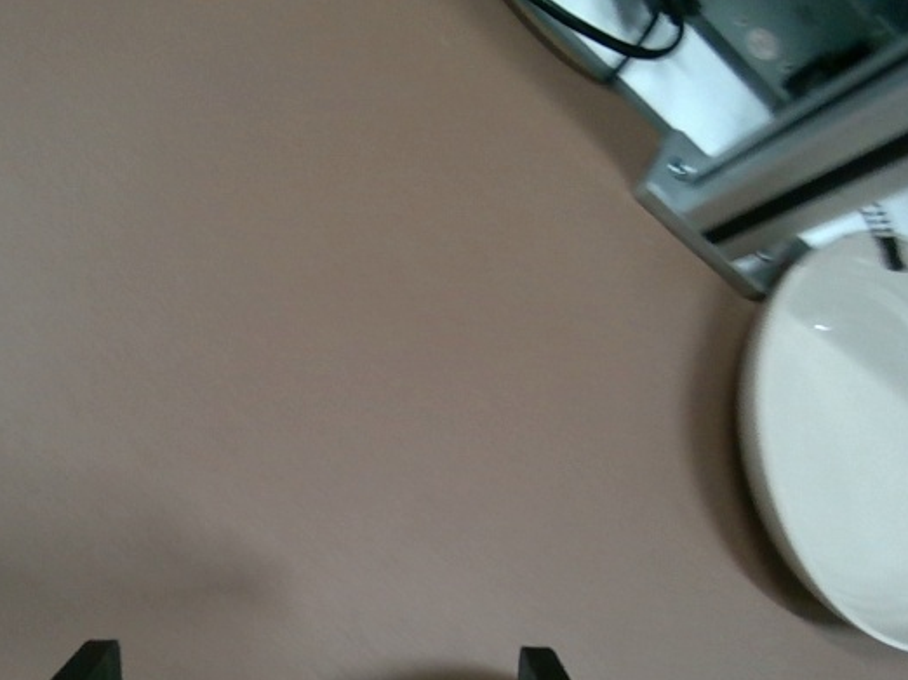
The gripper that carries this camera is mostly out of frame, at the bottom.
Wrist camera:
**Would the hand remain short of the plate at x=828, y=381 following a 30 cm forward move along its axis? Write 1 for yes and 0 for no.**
0

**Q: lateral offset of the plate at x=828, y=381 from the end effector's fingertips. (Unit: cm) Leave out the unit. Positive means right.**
25.2

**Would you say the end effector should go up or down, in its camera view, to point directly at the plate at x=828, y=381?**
up

